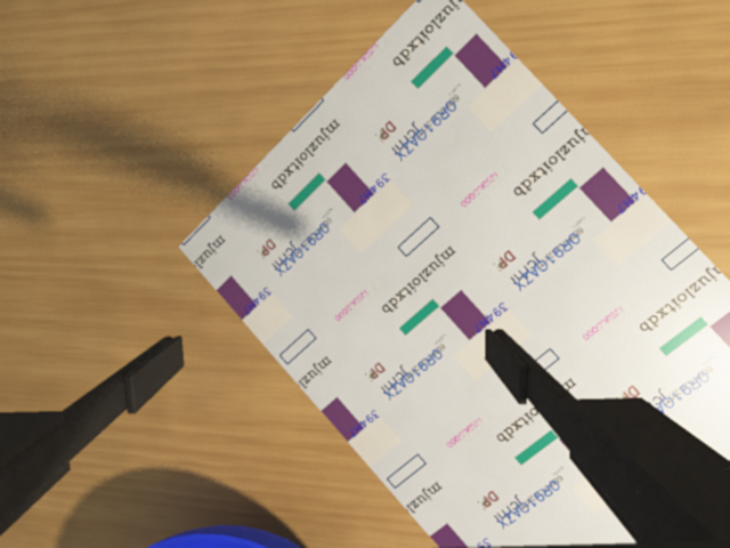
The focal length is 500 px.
[request] Between the spot at (x=134, y=201) and the spot at (x=522, y=196), which is at greater depth?
[reply] The spot at (x=134, y=201)
[request] What's the camera's distance to the spot at (x=654, y=386) in centimetres?
[reply] Approx. 25.9 centimetres
[request] I need to know: is the spot at (x=96, y=477) over 76 centimetres from the camera? (yes/no)
[reply] No
[request] is the spot at (x=520, y=284) closer than 40 centimetres to the camera
(yes/no)
[reply] Yes
[request] Distance of the spot at (x=305, y=7) from camera < 46 centimetres? (yes/no)
[reply] Yes
[request] From where this photo was taken, how far away is the spot at (x=689, y=425) in centimetres?
[reply] Approx. 25.8 centimetres
